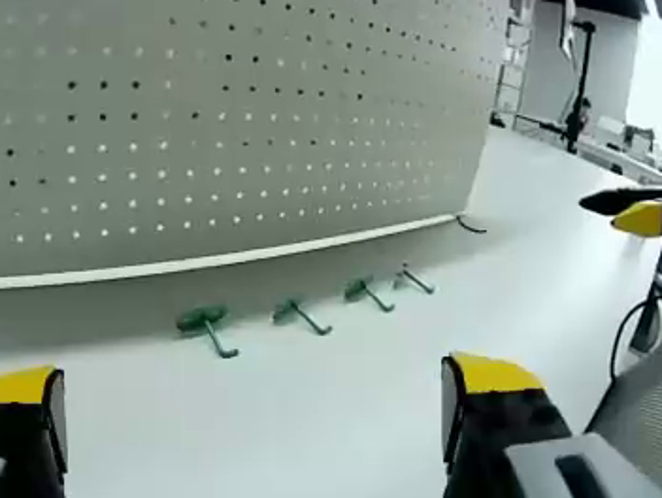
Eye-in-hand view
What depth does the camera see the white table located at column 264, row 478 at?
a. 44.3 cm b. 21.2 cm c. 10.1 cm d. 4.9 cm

b.

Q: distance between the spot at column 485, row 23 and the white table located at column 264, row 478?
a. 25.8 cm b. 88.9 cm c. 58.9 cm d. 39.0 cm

c.

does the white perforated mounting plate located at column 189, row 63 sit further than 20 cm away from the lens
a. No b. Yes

b.

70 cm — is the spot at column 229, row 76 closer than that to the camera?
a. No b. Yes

b.

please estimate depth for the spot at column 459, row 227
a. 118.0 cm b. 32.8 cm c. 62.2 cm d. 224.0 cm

c.

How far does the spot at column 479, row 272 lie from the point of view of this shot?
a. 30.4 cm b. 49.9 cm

b.

